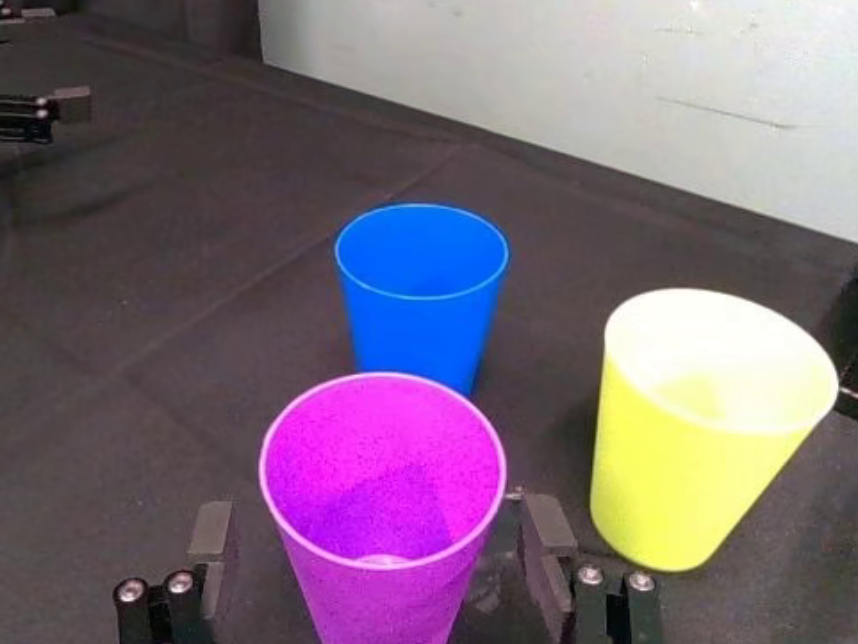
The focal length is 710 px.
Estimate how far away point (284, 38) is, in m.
1.028
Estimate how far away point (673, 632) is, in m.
0.224
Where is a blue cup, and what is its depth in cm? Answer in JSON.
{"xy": [423, 268], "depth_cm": 30.2}
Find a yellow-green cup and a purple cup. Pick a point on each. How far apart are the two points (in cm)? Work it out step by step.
Yellow-green cup: at (716, 384), depth ≈ 24.0 cm
Purple cup: at (380, 462), depth ≈ 22.3 cm
Gap in the image plane ≈ 11.9 cm
Depth gap = 24.0 - 22.3 = 1.7 cm
Total distance = √(gap in the image plane² + depth gap²) = √(11.9² + 1.7²) = 12.0 cm
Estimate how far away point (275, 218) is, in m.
0.439
